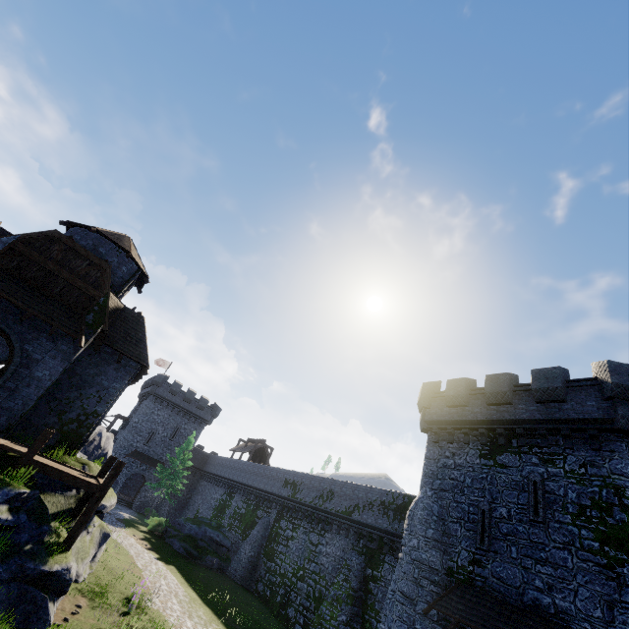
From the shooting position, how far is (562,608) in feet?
39.3

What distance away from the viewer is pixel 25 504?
1121cm

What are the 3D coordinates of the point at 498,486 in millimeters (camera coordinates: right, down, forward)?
(9370, 8771, 15992)

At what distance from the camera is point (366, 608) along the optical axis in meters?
20.2

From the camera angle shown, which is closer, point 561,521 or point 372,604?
point 561,521

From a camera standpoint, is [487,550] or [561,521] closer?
[561,521]

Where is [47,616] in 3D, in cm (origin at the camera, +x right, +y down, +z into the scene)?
(-884, 1001, 1041)

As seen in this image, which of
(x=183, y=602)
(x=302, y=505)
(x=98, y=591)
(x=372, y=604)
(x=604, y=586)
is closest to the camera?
(x=604, y=586)

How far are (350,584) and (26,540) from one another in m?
19.2

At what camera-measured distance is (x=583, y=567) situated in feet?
40.1

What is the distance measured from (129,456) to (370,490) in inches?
1429

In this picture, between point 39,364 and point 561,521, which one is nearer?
point 561,521

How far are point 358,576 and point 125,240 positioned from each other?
28.6 meters

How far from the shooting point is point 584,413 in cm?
1475

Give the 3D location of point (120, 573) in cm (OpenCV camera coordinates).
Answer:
(-1092, 1456, 1769)

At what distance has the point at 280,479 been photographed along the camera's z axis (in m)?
34.3

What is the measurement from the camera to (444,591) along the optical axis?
49.3 ft

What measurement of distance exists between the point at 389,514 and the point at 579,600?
475 inches

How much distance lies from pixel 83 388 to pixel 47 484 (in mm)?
5234

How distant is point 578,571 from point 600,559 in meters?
0.96

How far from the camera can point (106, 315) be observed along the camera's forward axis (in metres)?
16.8

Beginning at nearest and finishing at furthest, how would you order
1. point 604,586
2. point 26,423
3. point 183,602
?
point 604,586, point 26,423, point 183,602

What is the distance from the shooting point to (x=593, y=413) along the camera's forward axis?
571 inches
